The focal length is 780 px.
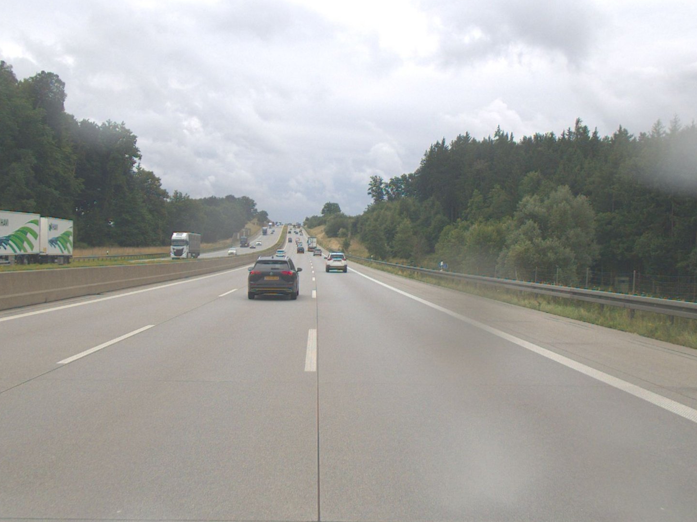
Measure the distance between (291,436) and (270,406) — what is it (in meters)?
1.23

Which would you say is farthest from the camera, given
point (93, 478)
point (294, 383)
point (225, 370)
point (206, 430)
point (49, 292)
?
point (49, 292)

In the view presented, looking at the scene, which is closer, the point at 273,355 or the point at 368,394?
the point at 368,394

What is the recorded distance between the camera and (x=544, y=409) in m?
8.12

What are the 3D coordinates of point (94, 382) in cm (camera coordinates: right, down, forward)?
(-304, 139, 926)

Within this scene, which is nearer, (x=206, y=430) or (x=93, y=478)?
(x=93, y=478)

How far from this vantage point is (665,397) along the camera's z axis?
8.85m

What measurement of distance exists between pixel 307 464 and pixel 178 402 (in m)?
2.61

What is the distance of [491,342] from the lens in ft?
47.3

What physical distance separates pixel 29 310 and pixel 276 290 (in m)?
7.48

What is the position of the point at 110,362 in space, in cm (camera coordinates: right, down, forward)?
(-338, 138, 1092)

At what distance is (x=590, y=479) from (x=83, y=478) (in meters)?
3.46

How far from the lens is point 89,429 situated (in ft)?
22.4

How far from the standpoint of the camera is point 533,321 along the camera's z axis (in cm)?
1910

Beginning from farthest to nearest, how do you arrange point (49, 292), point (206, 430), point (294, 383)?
point (49, 292), point (294, 383), point (206, 430)

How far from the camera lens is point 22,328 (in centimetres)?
1572

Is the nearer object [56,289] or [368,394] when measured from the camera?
[368,394]

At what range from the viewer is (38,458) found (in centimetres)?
579

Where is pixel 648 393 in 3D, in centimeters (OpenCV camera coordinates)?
(346, 146, 911)

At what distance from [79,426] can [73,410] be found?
782 millimetres

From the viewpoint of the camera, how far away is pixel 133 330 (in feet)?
51.5

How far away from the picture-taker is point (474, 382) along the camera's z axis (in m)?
9.75

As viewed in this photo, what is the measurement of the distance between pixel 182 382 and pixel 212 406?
1.51 metres
